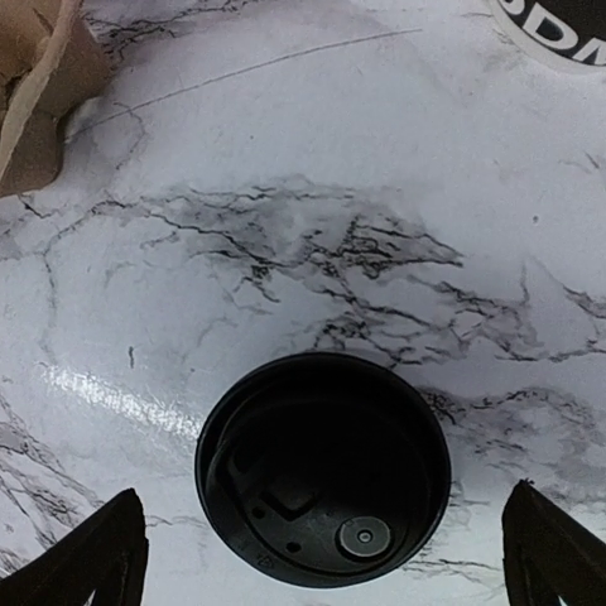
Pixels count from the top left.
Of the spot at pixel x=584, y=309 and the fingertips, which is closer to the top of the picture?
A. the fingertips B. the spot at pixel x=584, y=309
B. the spot at pixel x=584, y=309
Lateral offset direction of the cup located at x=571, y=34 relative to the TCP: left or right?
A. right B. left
A. right
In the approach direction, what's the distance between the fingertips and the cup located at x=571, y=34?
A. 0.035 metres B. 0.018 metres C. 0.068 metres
C. 0.068 metres
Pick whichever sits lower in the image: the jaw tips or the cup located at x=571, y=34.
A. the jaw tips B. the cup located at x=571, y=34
A. the jaw tips
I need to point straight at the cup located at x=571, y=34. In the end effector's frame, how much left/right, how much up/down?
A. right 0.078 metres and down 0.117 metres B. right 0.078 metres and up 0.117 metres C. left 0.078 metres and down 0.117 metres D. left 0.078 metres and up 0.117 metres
B. right 0.078 metres and up 0.117 metres
